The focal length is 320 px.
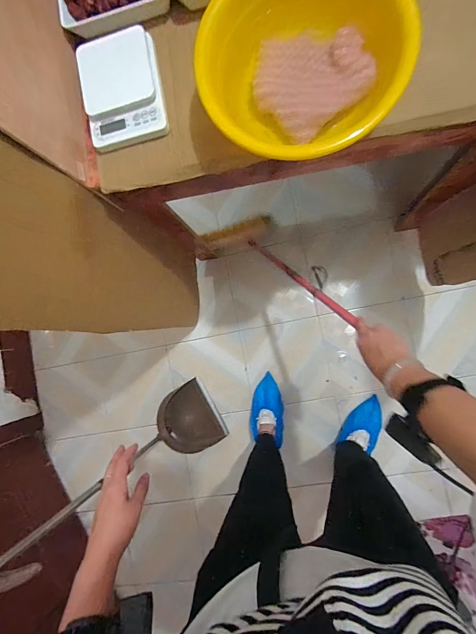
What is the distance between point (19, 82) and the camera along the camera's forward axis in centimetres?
43.8

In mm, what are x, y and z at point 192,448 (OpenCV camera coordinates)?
(-176, 513, 1256)

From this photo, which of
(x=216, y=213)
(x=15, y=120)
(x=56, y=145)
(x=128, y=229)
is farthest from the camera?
(x=216, y=213)

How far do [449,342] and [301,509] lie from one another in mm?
797

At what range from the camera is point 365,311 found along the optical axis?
4.080ft

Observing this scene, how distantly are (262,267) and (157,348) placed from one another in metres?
0.53

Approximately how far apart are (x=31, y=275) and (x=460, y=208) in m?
1.06

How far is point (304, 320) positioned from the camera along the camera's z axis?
1.21 metres

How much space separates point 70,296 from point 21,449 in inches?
41.58

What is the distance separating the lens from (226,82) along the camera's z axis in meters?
0.51

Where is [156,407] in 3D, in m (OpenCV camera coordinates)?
(-0.321, 0.357, 1.276)

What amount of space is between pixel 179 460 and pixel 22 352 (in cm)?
76.6

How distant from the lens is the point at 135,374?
4.337 feet

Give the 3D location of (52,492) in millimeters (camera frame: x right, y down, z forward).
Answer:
(-748, 706, 1298)

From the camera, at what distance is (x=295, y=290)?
119.3 cm

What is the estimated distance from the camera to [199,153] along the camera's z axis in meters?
0.54

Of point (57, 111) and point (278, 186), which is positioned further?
point (278, 186)

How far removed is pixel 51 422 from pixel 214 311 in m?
0.83

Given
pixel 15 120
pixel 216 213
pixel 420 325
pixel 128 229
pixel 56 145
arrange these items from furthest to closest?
pixel 216 213 > pixel 420 325 > pixel 128 229 > pixel 56 145 > pixel 15 120

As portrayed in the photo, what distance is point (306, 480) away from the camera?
1.19 m

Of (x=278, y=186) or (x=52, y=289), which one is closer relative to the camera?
(x=52, y=289)

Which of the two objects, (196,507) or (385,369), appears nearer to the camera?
(385,369)

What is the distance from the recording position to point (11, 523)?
1170 millimetres
